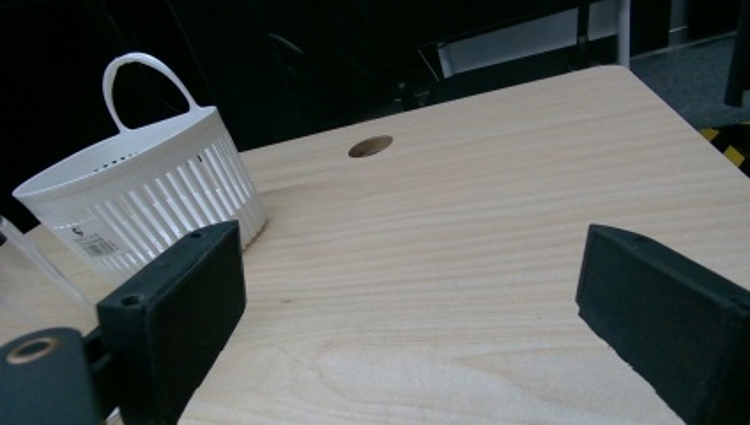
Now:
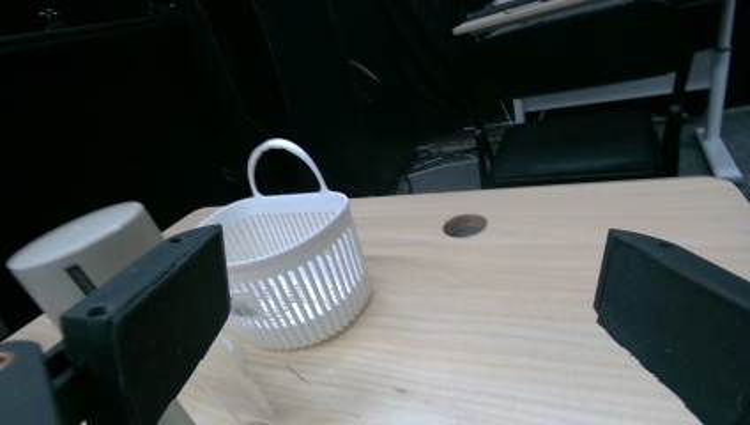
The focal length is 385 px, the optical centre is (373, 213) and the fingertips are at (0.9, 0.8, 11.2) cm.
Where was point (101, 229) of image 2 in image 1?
out of view
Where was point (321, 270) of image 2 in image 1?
[187, 186]
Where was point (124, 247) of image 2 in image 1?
out of view
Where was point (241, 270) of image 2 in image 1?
[78, 189]
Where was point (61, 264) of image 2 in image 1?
out of view
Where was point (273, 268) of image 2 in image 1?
[120, 183]
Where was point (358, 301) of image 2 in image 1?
[246, 227]
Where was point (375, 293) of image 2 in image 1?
[271, 220]
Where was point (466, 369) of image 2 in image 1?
[358, 266]
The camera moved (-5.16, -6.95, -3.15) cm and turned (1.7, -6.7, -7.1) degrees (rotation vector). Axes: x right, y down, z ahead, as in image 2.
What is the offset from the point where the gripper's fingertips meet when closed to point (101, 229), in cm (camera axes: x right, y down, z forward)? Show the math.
In image 1: out of view, so can't triangulate
Estimated depth ≈ 17.0 cm
Right of the camera = (x - centre x) × depth / focal length = (101 - 373) × 17.0 / 385 = -12.0 cm
Down from the camera = (y - centre y) × depth / focal length = (229 - 213) × 17.0 / 385 = 0.7 cm
From the fingertips = (right, down, depth) - fingertips = (-12.0, 0.7, 17.0) - (0.9, 0.8, 11.2) = (-12.9, -0.1, 5.8) cm
If I closed now, would that point be between the fingertips? no
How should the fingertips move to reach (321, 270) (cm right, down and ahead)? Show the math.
In image 1: (187, 186)
Lens distortion: small
Without the rotation = (187, 186) rotated by (-1.7, 6.7, 7.1) degrees = (244, 179)
Parallax in y = 179 - 270 = -91 px
Pixels from centre = 179 - 213 = -34 px
Depth = (focal length × move down - pixels from centre × move ahead) / parallax = (385 × (-6.95) - (-34) × (-3.15)) / (-91) = (-2675.75 - 107.1) / (-91) = -2782.85 / (-91) = 30.6 cm
Right of the camera = (x - centre x) × depth / focal length = (321 - 373) × 30.6 / 385 = -4.1 cm
Down from the camera = (y - centre y) × depth / focal length = (270 - 213) × 30.6 / 385 = 4.5 cm
From the fingertips = (right, down, depth) - fingertips = (-4.1, 4.5, 30.6) - (0.9, 0.8, 11.2) = (-5.0, 3.7, 19.4) cm
If I closed now, would that point be between the fingertips? no
